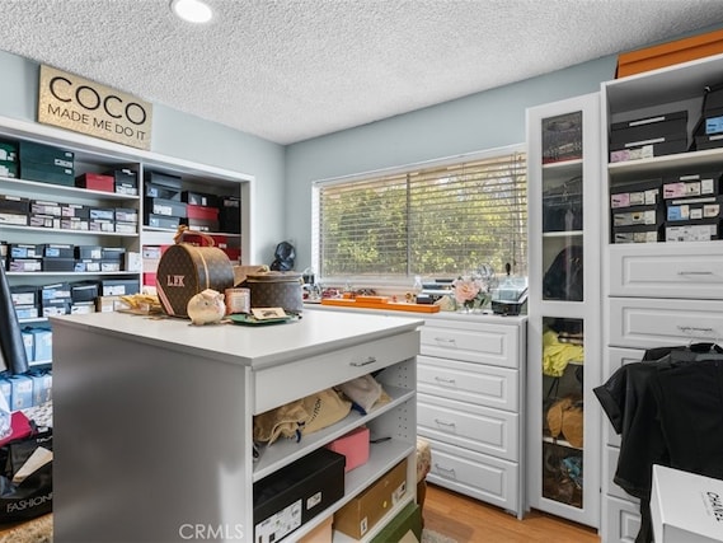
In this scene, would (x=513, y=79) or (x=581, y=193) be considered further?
(x=513, y=79)

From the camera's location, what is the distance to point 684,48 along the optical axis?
178cm

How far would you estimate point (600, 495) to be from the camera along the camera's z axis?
1892 mm

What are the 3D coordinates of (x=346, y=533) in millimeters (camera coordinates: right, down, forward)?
(-44, 736, 1133)

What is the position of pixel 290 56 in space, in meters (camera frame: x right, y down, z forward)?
(-0.39, -1.16, 2.16)

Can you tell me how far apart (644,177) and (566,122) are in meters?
0.46

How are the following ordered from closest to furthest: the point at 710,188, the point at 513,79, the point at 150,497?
the point at 150,497 < the point at 710,188 < the point at 513,79

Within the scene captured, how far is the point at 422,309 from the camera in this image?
2399mm

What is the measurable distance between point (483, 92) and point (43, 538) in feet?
10.3

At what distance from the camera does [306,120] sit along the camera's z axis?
3.12 metres

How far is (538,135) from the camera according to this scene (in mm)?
2085

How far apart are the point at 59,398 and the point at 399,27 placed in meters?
2.03

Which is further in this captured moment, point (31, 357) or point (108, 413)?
point (31, 357)

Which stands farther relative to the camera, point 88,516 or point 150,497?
point 88,516

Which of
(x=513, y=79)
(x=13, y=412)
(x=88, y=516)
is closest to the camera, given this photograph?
(x=88, y=516)

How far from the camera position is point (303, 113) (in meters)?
2.99

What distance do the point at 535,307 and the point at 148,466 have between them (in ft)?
5.96

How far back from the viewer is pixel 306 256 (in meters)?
3.64

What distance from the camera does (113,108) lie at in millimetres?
2518

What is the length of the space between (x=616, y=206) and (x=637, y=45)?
957mm

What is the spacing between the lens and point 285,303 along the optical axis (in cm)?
130

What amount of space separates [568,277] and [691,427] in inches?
30.1

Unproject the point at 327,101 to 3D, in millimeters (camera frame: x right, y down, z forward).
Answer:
(-239, -1168, 2758)
